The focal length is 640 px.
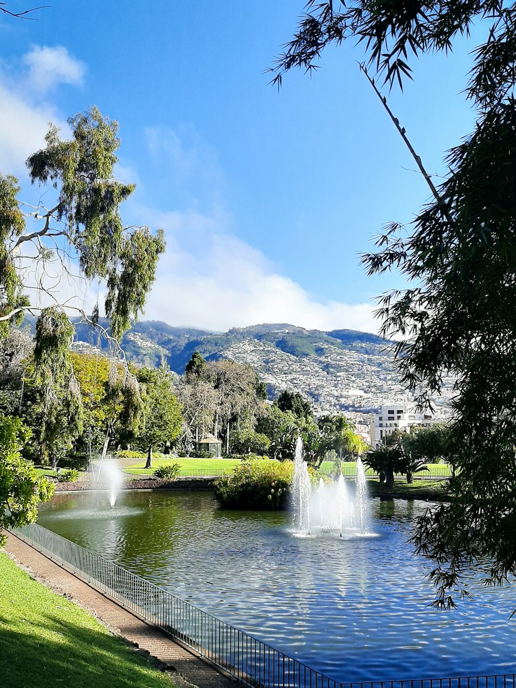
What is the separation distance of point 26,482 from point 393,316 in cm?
625

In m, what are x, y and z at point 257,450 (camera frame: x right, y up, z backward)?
(-0.04, -12.65, -75.07)

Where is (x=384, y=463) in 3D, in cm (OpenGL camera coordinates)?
(984, -937, -4945)

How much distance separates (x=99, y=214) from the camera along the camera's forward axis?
2309cm

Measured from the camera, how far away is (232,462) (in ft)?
229

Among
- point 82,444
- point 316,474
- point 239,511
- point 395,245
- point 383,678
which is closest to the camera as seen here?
point 395,245

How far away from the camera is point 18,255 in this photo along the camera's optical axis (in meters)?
22.2

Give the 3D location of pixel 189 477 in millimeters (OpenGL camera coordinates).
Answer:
(-5718, -11199, -53223)

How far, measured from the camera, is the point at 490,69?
7.74 metres

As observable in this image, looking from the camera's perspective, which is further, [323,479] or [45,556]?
[323,479]

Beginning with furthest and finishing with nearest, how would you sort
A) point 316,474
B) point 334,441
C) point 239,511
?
point 334,441 → point 316,474 → point 239,511

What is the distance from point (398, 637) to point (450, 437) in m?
8.57

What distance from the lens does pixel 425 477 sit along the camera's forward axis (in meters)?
55.3

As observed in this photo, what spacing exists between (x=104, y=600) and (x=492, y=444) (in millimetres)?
11756

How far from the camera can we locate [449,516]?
298 inches

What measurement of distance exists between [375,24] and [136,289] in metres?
18.2

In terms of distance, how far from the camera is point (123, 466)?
60.5m

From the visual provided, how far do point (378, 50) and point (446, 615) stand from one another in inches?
562

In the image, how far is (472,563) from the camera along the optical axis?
22.6 m

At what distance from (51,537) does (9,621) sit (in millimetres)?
11556

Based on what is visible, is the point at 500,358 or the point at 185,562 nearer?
the point at 500,358

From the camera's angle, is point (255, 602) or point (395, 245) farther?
point (255, 602)

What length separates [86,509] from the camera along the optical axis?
122ft
